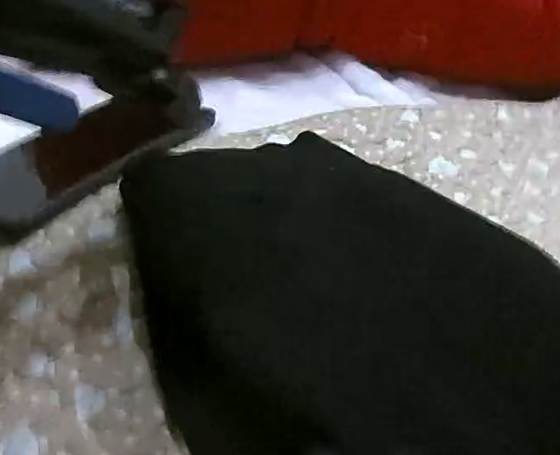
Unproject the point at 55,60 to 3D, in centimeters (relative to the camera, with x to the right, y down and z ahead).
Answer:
(-5.9, -4.6, 12.5)

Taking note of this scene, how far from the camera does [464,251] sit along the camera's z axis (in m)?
0.17

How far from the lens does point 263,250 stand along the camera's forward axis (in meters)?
0.18

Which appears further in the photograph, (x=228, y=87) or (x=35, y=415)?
(x=228, y=87)

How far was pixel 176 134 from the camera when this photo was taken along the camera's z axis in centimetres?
28.4

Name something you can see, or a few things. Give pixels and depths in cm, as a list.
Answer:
- pants (388, 308): 15.4 cm
- quilt (48, 370): 15.8 cm

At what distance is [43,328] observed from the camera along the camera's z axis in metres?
0.17

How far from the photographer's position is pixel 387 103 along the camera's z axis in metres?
0.37

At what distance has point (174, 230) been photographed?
0.618 ft

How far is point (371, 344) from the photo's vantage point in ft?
0.47

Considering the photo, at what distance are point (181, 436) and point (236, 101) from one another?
25.8 centimetres

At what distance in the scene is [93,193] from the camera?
234 millimetres

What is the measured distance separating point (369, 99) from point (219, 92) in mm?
107

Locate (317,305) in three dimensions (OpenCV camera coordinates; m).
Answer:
(0.011, 0.023, 0.155)

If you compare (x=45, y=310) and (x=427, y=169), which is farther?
(x=427, y=169)

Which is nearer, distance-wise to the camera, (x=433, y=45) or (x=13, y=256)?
(x=13, y=256)

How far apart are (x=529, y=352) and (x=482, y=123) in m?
0.26

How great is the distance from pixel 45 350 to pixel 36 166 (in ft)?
0.36
